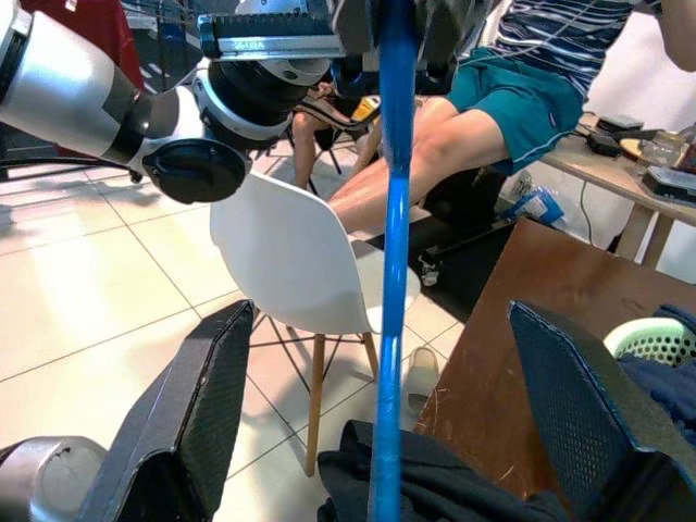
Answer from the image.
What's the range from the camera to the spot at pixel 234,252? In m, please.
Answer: 0.897 m
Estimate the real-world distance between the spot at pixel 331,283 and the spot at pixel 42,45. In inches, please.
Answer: 23.7 in
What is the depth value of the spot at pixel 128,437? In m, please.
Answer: 0.069 m
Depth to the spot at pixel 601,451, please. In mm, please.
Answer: 72 mm
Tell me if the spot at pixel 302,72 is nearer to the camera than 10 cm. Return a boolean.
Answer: False
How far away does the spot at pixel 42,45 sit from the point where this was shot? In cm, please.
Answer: 23.9 cm
